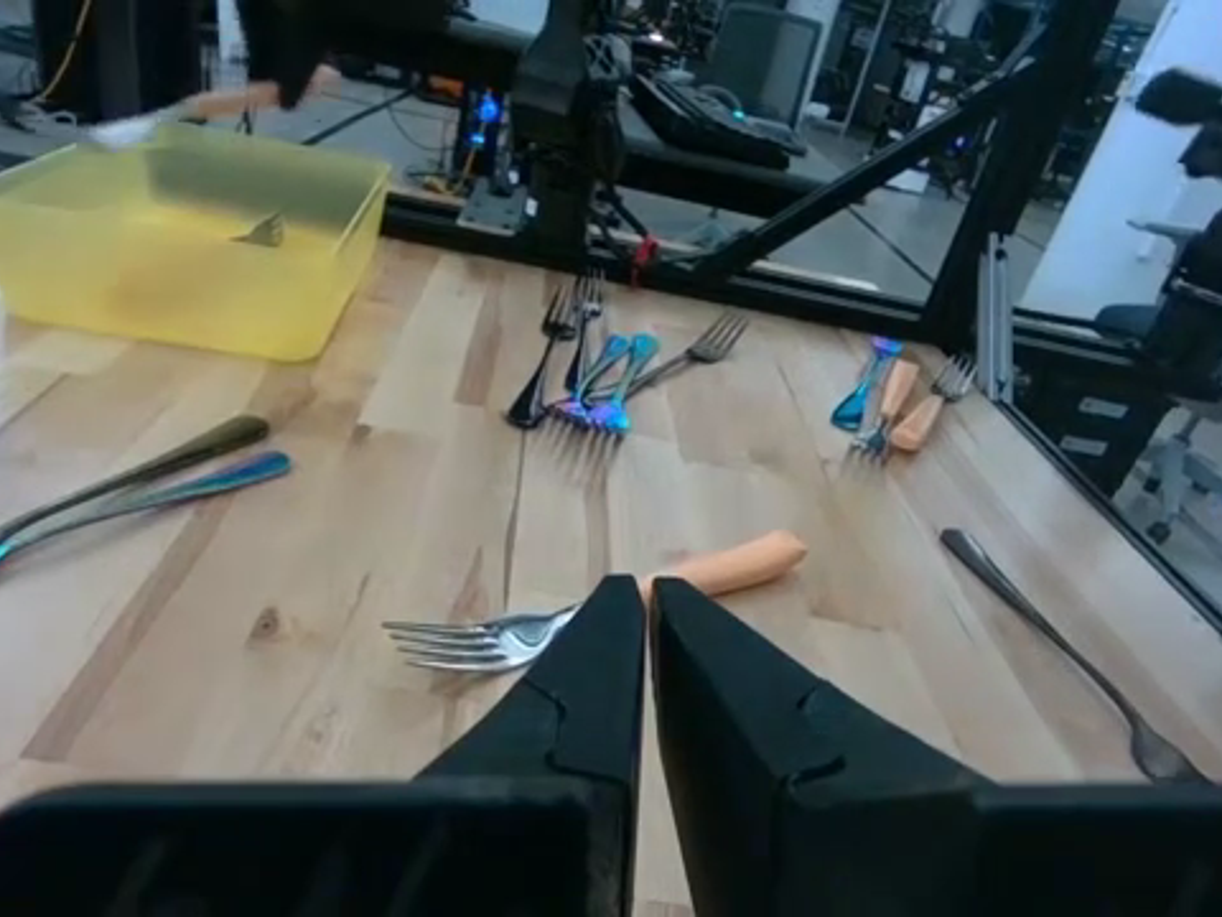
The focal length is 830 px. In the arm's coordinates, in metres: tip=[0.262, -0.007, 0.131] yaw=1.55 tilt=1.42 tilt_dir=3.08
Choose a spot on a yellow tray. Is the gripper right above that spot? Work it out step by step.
Yellow tray: pixel (115, 230)
Where the gripper would land: below the image
Offset right in the image ≈ -0.233 m
Offset up in the image ≈ 0.339 m
Image right, in the arm's axes = (cos(yaw), sin(yaw)) = (cos(1.55), sin(1.55)) = (0.021, 1.000)
Image up, in the arm's axes = (-sin(yaw), cos(yaw)) = (-1.000, 0.021)
Move = offset right · image right + offset up · image up = -0.233 · (0.021, 1.000) + 0.339 · (-1.000, 0.021) = (-0.344, -0.226) m
Target = tip + move = (0.262, -0.007) + (-0.344, -0.226) = (-0.082, -0.233) m
Distance to move = √((-0.344)² + (-0.226)²) = 0.412 m
Lined up (within 0.02 m)? 0.412 ≥ 0.02, so no
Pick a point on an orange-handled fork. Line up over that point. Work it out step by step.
Orange-handled fork: pixel (490, 648)
Where the gripper would land: below the image
Offset right in the image ≈ -0.012 m
Offset up in the image ≈ 0.150 m
Image right, in the arm's axes = (cos(yaw), sin(yaw)) = (cos(1.55), sin(1.55)) = (0.021, 1.000)
Image up, in the arm's axes = (-sin(yaw), cos(yaw)) = (-1.000, 0.021)
Move = offset right · image right + offset up · image up = -0.012 · (0.021, 1.000) + 0.150 · (-1.000, 0.021) = (-0.150, -0.009) m
Target = tip + move = (0.262, -0.007) + (-0.150, -0.009) = (0.112, -0.016) m
Distance to move = √((-0.150)² + (-0.009)²) = 0.150 m
Lined up already (within 0.02 m)? 0.150 ≥ 0.02, so no
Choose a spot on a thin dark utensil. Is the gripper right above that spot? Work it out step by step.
Thin dark utensil: pixel (1162, 762)
Where the gripper would land: below the image
Offset right in the image ≈ 0.257 m
Offset up in the image ≈ 0.139 m
Image right, in the arm's axes = (cos(yaw), sin(yaw)) = (cos(1.55), sin(1.55)) = (0.021, 1.000)
Image up, in the arm's axes = (-sin(yaw), cos(yaw)) = (-1.000, 0.021)
Move = offset right · image right + offset up · image up = 0.257 · (0.021, 1.000) + 0.139 · (-1.000, 0.021) = (-0.134, 0.260) m
Target = tip + move = (0.262, -0.007) + (-0.134, 0.260) = (0.128, 0.253) m
Distance to move = √((-0.134)² + 0.260²) = 0.292 m
Lined up (within 0.02 m)? 0.292 ≥ 0.02, so no
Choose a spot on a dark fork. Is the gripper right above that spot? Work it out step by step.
Dark fork: pixel (528, 408)
Where the gripper would land: below the image
Offset right in the image ≈ -0.008 m
Offset up in the image ≈ 0.347 m
Image right, in the arm's axes = (cos(yaw), sin(yaw)) = (cos(1.55), sin(1.55)) = (0.021, 1.000)
Image up, in the arm's axes = (-sin(yaw), cos(yaw)) = (-1.000, 0.021)
Move = offset right · image right + offset up · image up = -0.008 · (0.021, 1.000) + 0.347 · (-1.000, 0.021) = (-0.347, -0.001) m
Target = tip + move = (0.262, -0.007) + (-0.347, -0.001) = (-0.085, -0.008) m
Distance to move = √((-0.347)² + (-0.001)²) = 0.347 m
Lined up (within 0.02 m)? 0.347 ≥ 0.02, so no
